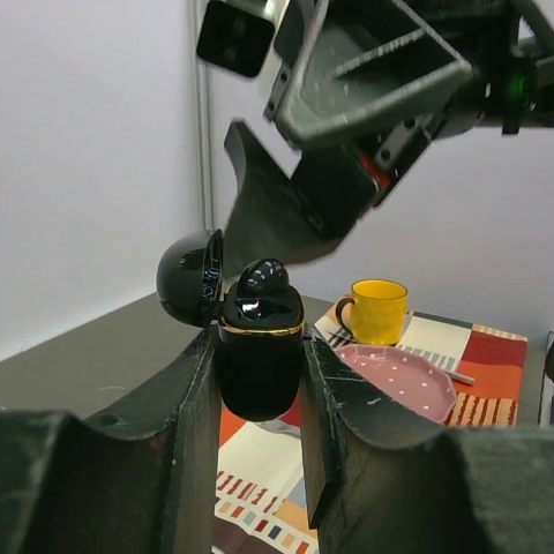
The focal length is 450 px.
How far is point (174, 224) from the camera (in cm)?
101.0
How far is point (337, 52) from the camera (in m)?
0.17
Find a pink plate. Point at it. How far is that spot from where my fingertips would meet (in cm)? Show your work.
Where the fingertips would meet: pixel (260, 335), depth ≈ 14.9 cm
Pink plate: pixel (404, 375), depth ≈ 62.7 cm
Ahead = object depth - fingertip depth = 62.7 - 14.9 = 47.8 cm
Right of the fingertips ≈ 20.4 cm
Down from the fingertips ≈ 11.8 cm
Straight-line distance = √(ahead² + right² + down²) = √(47.8² + 20.4² + 11.8²) = 53.3 cm
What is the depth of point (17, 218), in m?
0.71
